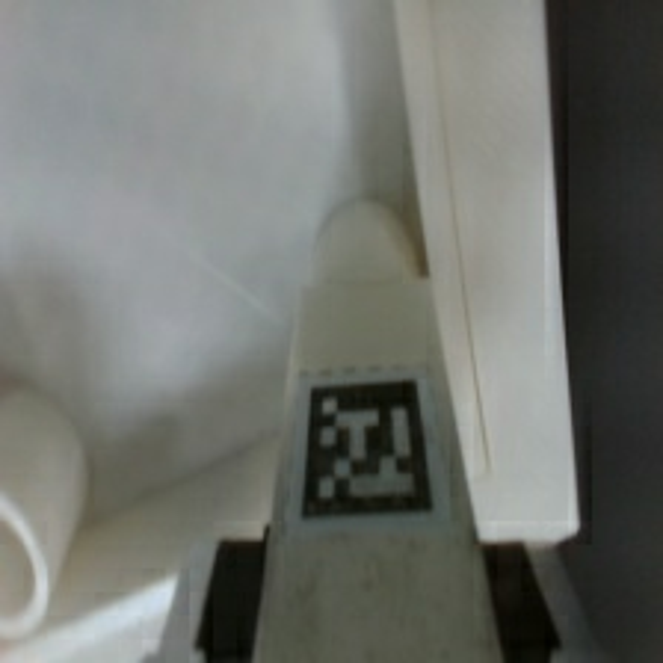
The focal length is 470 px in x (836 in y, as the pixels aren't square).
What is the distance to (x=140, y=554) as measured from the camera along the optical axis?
14.2cm

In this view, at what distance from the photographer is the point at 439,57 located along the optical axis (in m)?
0.091

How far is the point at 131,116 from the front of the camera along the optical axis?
123 mm

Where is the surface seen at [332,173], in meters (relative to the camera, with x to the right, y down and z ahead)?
(-0.001, -0.023, 0.124)

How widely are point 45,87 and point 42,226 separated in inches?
0.92

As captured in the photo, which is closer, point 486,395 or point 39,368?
point 486,395

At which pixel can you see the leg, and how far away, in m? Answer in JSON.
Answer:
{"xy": [371, 386], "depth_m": 0.086}

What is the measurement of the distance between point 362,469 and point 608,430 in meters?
0.108

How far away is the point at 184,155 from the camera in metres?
0.125

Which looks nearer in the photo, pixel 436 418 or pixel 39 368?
pixel 436 418

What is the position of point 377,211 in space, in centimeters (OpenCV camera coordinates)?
(1.1, -1.7, 12.3)

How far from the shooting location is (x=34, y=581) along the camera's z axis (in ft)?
0.454

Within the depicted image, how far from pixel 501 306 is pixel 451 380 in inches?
0.60

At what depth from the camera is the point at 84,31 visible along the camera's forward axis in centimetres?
11.8

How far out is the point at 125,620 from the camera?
0.137 meters

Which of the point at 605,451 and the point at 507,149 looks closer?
the point at 507,149

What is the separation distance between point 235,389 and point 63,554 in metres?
0.062

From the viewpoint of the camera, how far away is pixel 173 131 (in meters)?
0.124
